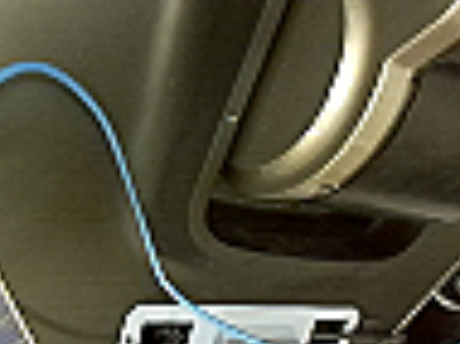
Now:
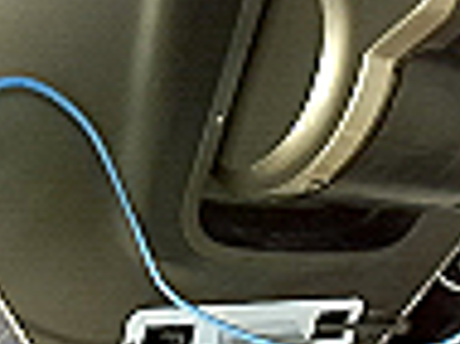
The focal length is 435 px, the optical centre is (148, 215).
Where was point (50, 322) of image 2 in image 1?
[52, 313]
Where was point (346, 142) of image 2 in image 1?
[360, 148]
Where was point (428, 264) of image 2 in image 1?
[428, 278]
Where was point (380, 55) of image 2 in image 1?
[399, 64]
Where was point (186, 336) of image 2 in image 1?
[183, 334]
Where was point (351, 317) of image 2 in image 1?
[346, 326]
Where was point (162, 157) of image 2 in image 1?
[172, 153]
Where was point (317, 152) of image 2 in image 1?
[331, 157]
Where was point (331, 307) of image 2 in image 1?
[326, 316]
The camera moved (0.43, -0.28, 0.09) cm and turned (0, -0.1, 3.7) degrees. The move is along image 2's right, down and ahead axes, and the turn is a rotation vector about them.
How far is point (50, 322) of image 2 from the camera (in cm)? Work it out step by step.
Same point in image 1: (52, 313)
Lens distortion: small
Corrected for the turn = (52, 313) rotated by (0, 0.1, -3.7) degrees = (59, 319)
Shift in x = 59 − 50 = 9 px, too small to triangulate
Depth ≈ 26.4 cm
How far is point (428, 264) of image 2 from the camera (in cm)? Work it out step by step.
Same point in image 1: (428, 278)
Lens distortion: small
Corrected for the turn = (428, 278) rotated by (0, 0.1, -3.7) degrees = (433, 260)
Shift in x = 433 − 428 = 5 px, too small to triangulate
Depth ≈ 39.6 cm
